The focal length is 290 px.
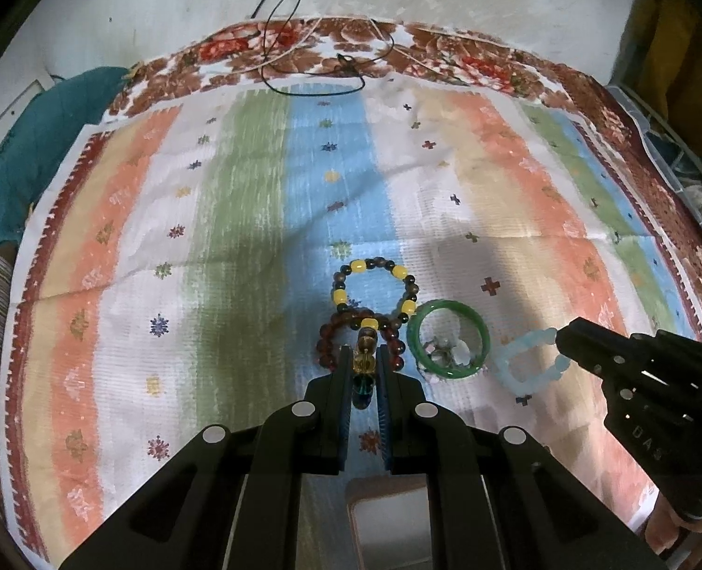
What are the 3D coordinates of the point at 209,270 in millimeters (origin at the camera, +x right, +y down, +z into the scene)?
(-141, -15, 260)

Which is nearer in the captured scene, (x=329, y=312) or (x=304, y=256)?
(x=329, y=312)

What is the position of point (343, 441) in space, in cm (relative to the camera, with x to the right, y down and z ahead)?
(-0.3, 4.4, 7.2)

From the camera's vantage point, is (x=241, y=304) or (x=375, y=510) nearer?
(x=375, y=510)

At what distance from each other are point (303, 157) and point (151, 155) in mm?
263

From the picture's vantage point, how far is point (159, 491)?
4.2 centimetres

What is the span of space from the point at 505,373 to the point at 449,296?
0.09 meters

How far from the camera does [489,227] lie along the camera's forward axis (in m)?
0.30

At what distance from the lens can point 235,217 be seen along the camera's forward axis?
293 mm

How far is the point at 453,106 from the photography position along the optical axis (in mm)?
441

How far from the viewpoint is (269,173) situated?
326mm

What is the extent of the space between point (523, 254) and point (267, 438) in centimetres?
32.1

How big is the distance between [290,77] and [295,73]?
0.95 inches

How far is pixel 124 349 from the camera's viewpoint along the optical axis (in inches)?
8.37

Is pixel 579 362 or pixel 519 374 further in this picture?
pixel 519 374

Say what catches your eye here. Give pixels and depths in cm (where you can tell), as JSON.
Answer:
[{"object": "green bangle", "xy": [449, 338]}, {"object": "striped cloth", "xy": [246, 201], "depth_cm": 30.4}, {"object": "pale blue bead bracelet", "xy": [531, 362]}, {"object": "yellow-and-brown bead bracelet", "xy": [374, 288]}]

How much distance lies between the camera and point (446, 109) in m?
0.43

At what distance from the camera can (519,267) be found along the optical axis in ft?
0.91
